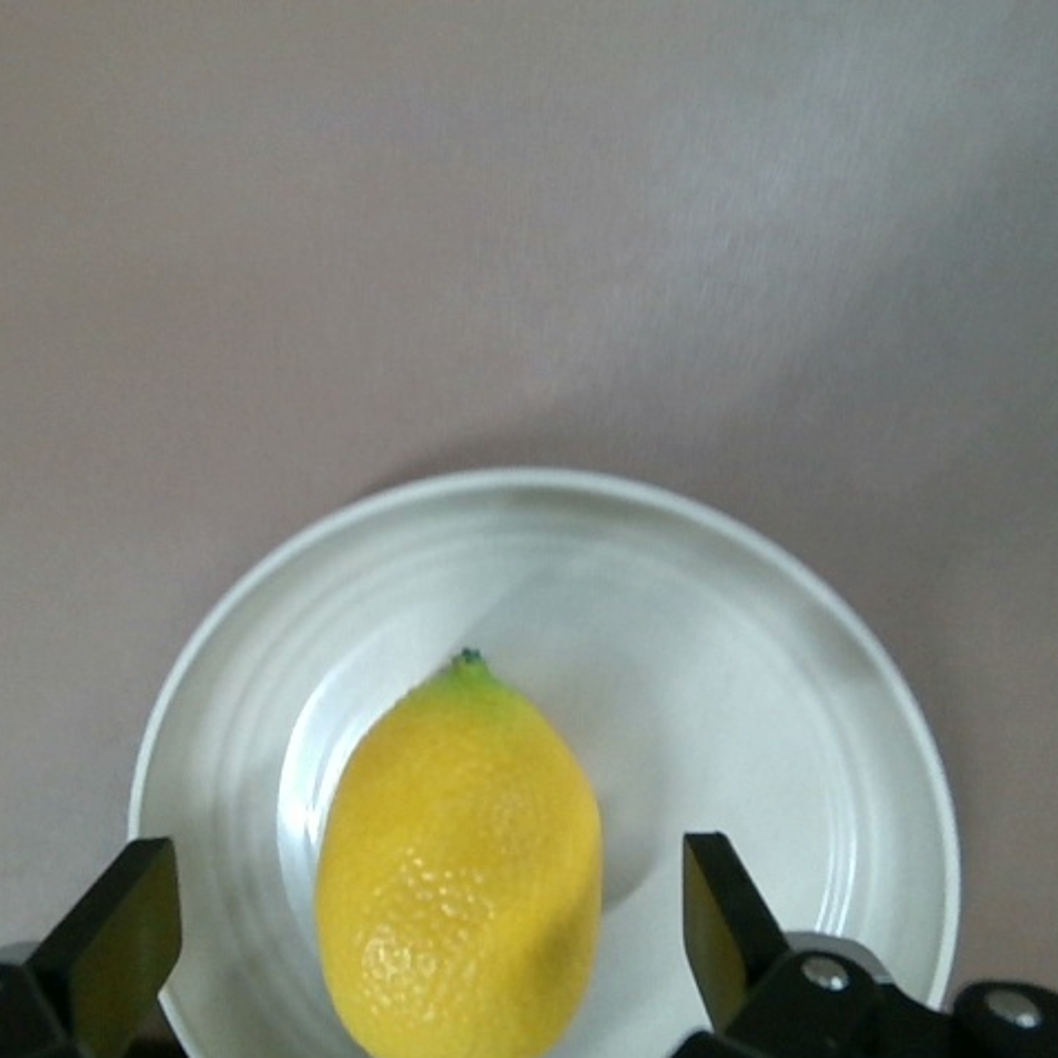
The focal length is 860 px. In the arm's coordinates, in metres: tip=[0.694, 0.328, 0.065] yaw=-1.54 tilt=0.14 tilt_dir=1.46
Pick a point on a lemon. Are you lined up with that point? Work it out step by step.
Lemon: at (462, 848)
Going straight down, the gripper lands at: (443, 821)
Error right in the image ≈ 0.004 m
Error up in the image ≈ -0.005 m
Image right, in the arm's axes = (cos(yaw), sin(yaw)) = (cos(-1.54), sin(-1.54)) = (0.031, -1.000)
Image up, in the arm's axes = (-sin(yaw), cos(yaw)) = (1.000, 0.031)
Move = error right × image right + error up × image up = 0.004 × (0.031, -1.000) + (-0.005) × (1.000, 0.031) = (-0.005, -0.004) m
Target = tip + move = (0.694, 0.328) + (-0.005, -0.004) = (0.689, 0.324) m
Length of the move = √((-0.005)² + (-0.004)²) = 0.006 m
Lined up (within 0.02 m)? 0.006 < 0.02, so yes
